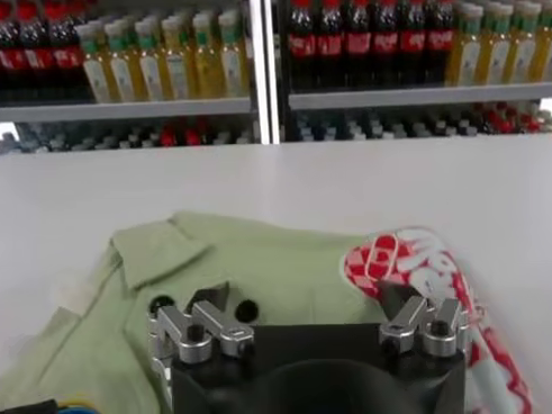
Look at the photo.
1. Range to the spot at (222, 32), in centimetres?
Around 96.7 cm.
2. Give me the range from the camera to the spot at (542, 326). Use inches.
9.0 in.
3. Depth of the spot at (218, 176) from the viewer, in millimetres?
441 mm.
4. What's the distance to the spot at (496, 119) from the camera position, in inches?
Somewhere near 44.2 in.
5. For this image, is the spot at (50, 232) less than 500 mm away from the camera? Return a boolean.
True
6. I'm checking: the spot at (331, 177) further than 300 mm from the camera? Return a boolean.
True
